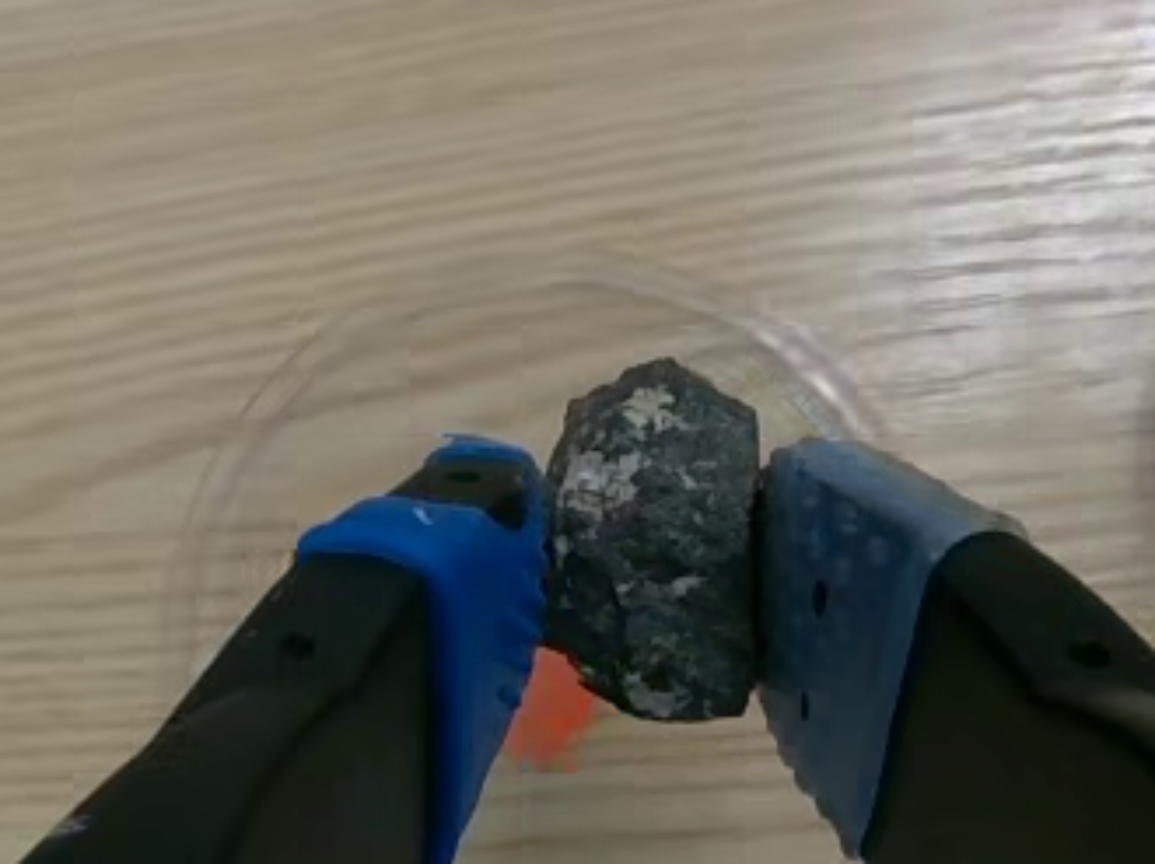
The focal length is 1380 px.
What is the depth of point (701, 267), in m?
0.173
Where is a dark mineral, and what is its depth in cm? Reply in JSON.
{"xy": [656, 456], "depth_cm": 13.8}
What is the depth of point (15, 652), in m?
0.176
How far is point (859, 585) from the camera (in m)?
0.122
